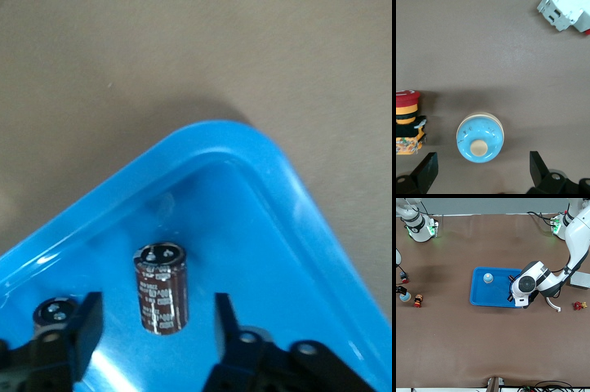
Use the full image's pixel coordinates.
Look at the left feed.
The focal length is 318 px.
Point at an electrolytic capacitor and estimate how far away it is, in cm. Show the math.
Position in the image: (161, 288)
Edge pixels: (159, 243), (165, 335)
Size in pixels = √((165 − 159)² + (335 − 243)²) = 92 px
Actual size ≈ 4.7 cm
Distance from the camera = focal length × actual size ÷ size in pixels = 318 × 4.7 ÷ 92 = 16.2 cm
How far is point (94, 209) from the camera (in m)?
0.156
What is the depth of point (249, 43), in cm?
14.8
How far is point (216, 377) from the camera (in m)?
0.086
